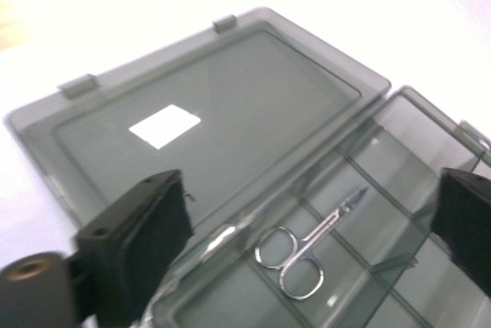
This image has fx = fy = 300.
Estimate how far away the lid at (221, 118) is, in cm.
21.6
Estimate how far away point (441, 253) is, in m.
0.19
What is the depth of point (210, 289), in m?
0.15
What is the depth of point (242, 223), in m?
0.17
